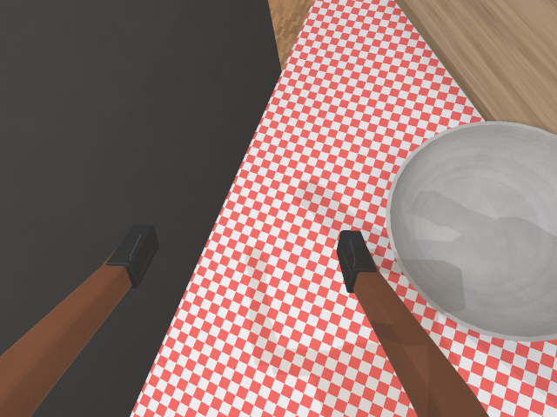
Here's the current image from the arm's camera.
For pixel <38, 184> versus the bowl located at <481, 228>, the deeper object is pixel <38, 184>.
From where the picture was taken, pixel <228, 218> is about 26.8cm away.
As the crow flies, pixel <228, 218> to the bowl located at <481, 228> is 21.8cm.
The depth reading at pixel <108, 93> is 44.4cm.
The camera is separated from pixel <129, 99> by 48.4cm.
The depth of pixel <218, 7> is 61.8cm.
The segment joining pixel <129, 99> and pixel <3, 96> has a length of 18.2cm.
